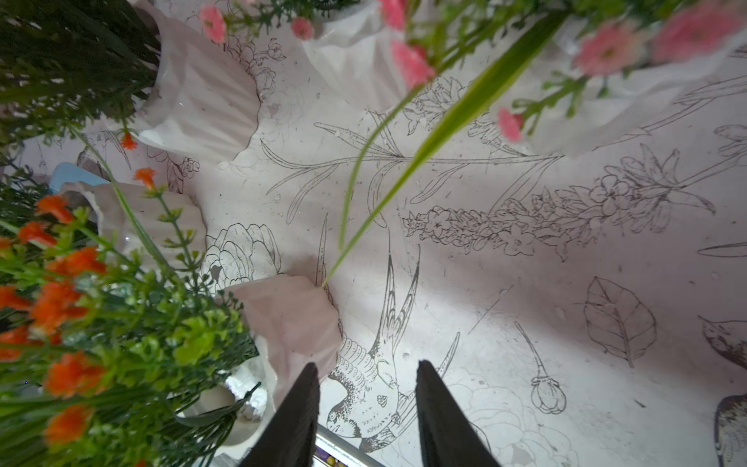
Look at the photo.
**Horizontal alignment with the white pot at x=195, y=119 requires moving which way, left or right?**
left

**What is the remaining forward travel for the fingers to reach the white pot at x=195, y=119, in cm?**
14.7 centimetres

